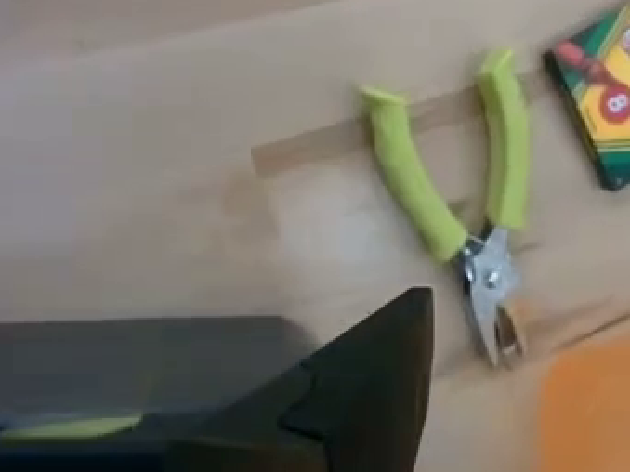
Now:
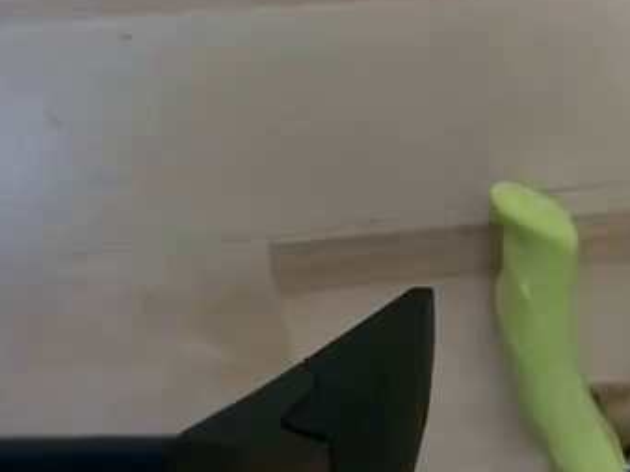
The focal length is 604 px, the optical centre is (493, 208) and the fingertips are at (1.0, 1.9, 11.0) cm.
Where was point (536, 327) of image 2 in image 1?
[401, 158]
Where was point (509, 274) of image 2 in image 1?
[378, 133]
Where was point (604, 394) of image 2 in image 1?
[453, 206]
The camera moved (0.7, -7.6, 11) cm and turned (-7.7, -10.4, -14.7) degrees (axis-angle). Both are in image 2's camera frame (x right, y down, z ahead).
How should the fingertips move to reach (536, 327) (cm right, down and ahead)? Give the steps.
Match in image 1: (401, 158)
Lens distortion: small
Without the rotation = (401, 158) rotated by (7.7, 10.4, 14.7) degrees = (536, 68)
Disparity in y = 68 − 327 = -259 px
Pixels from centre = 68 − 208 = -140 px
Depth = (focal length × move down − pixels from centre × move ahead) ÷ disparity = (604 × (-7.6) − (-140) × 11) ÷ (-259) = (-4590.4 − (-1540)) ÷ (-259) = -3050.4 ÷ (-259) = 11.8 cm
Right of the camera = (x − centre x) × depth ÷ focal length = (536 − 493) × 11.8 ÷ 604 = 0.8 cm
Down from the camera = (y − centre y) × depth ÷ focal length = (327 − 208) × 11.8 ÷ 604 = 2.3 cm
Offset = (right, down, depth) − fingertips = (0.8, 2.3, 11.8) − (1.0, 1.9, 11.0) = (-0.2, 0.4, 0.8) cm
Between the fingers? maybe
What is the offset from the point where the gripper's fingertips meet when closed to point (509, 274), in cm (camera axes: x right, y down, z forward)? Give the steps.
Match in image 1: (378, 133)
Lens distortion: small
Without the rotation = (378, 133) rotated by (7.7, 10.4, 14.7) degrees = (520, 38)
Disparity in y = 38 − 274 = -236 px
Pixels from centre = 38 − 208 = -170 px
Depth = (focal length × move down − pixels from centre × move ahead) ÷ disparity = (604 × (-7.6) − (-170) × 11) ÷ (-236) = (-4590.4 − (-1870)) ÷ (-236) = -2720.4 ÷ (-236) = 11.5 cm
Right of the camera = (x − centre x) × depth ÷ focal length = (509 − 493) × 11.5 ÷ 604 = 0.3 cm
Down from the camera = (y − centre y) × depth ÷ focal length = (274 − 208) × 11.5 ÷ 604 = 1.3 cm
Offset = (right, down, depth) − fingertips = (0.3, 1.3, 11.5) − (1.0, 1.9, 11.0) = (-0.7, -0.6, 0.5) cm
Between the fingers? maybe
